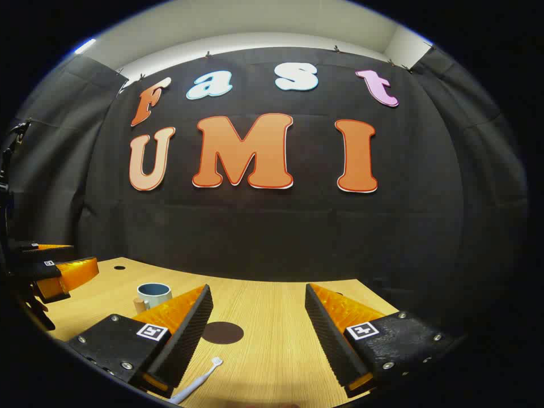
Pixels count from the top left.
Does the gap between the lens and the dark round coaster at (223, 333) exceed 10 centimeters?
yep

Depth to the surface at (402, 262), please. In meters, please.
That's 0.561 meters.

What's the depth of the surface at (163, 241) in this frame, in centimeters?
The depth is 65.3 centimeters.

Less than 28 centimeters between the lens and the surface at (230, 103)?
nope

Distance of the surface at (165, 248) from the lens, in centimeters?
The depth is 65.2 centimeters.

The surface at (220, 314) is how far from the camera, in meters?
0.342 meters or so.

